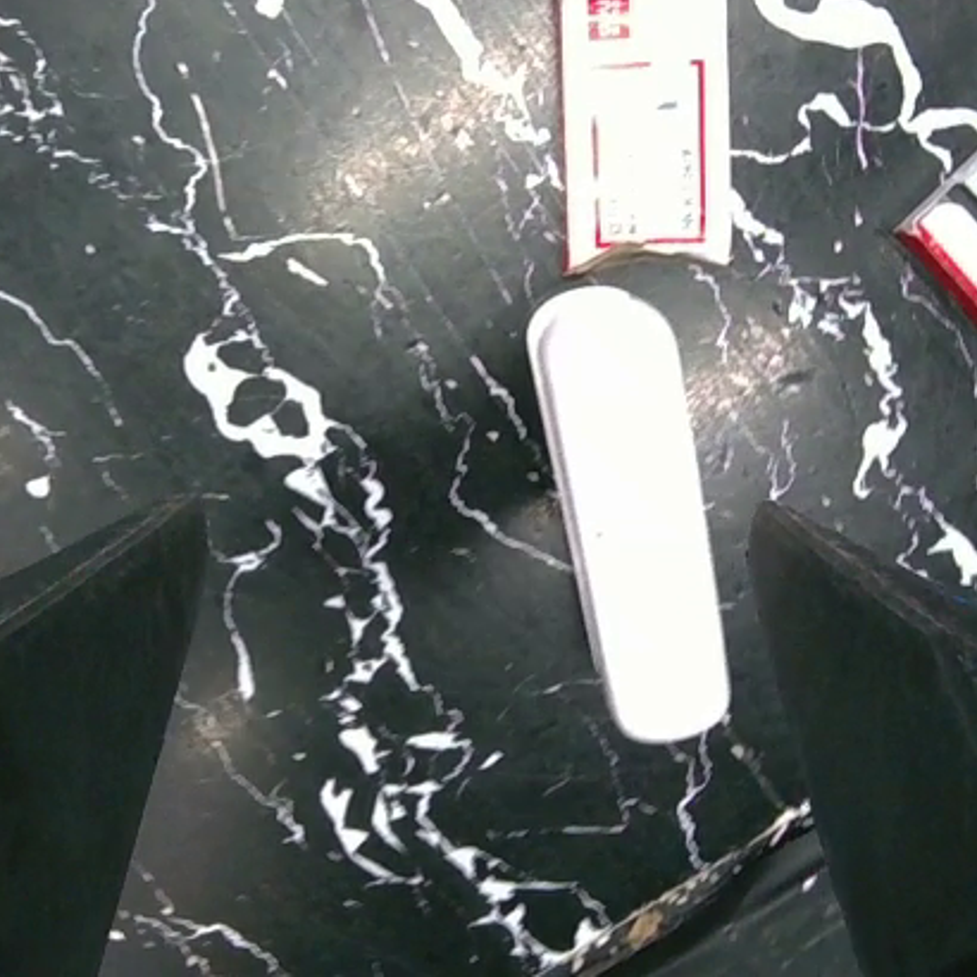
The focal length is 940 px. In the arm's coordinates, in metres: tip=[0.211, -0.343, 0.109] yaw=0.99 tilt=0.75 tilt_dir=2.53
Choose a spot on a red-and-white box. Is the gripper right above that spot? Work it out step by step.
Red-and-white box: pixel (644, 36)
Spot straight below the gripper: (469, 436)
Error right in the image ≈ 0.040 m
Error up in the image ≈ 0.097 m
Image right, in the arm's axes = (cos(yaw), sin(yaw)) = (cos(0.99), sin(0.99)) = (0.549, 0.836)
Image up, in the arm's axes = (-sin(yaw), cos(yaw)) = (-0.836, 0.549)
Move = error right * image right + error up * image up = 0.040 * (0.549, 0.836) + 0.097 * (-0.836, 0.549) = (-0.059, 0.087) m
New position = tip + move = (0.211, -0.343) + (-0.059, 0.087) = (0.152, -0.256) m
Distance to move = sqrt((-0.059)^2 + 0.087^2) = 0.105 m
Lined up (within 0.02 m)? 0.105 >= 0.02, so no
